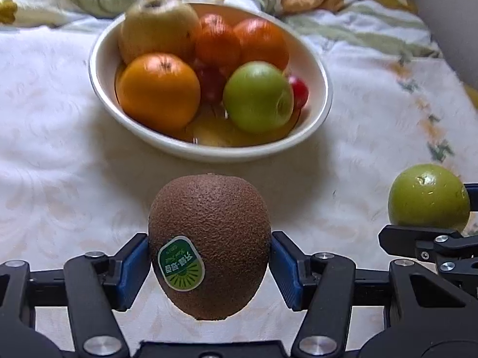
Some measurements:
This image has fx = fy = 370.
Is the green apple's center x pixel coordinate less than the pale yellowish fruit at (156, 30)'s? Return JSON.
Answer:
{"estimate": "no"}
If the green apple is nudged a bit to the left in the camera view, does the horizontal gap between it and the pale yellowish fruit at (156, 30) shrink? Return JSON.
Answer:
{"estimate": "yes"}
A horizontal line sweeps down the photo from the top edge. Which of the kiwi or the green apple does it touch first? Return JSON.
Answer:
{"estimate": "the green apple"}
